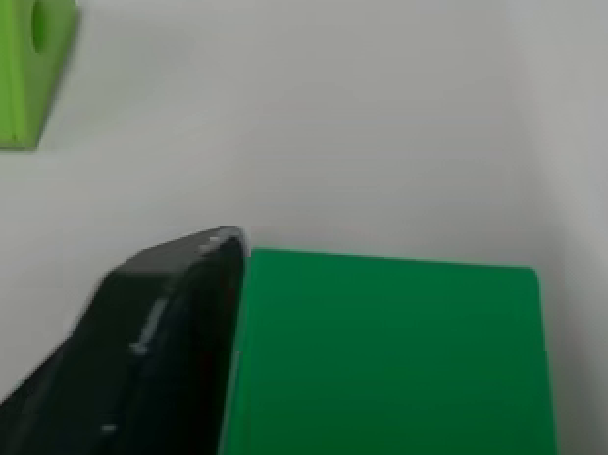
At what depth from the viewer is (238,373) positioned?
7.7cm

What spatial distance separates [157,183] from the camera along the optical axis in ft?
0.39

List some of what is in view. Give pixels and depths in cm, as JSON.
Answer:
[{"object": "dark green block", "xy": [393, 428], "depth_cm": 7.2}]

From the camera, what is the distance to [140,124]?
126 millimetres

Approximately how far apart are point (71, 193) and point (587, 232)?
7.9 centimetres

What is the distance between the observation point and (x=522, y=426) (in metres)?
0.07

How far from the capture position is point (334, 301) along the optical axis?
8.0cm

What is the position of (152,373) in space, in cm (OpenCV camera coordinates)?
(-1.3, 1.2, 6.7)

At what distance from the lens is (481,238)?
0.12m

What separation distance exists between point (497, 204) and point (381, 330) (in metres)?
0.05

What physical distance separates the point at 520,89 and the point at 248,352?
7.9cm

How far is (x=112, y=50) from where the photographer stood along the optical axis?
0.13 metres

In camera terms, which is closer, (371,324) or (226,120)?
(371,324)

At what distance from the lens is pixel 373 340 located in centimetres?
7.7

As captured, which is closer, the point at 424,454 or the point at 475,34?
the point at 424,454

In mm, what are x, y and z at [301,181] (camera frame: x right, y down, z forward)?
(0, -7, 121)

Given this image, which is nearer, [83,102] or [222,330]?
[222,330]

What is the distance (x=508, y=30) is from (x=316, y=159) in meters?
0.05
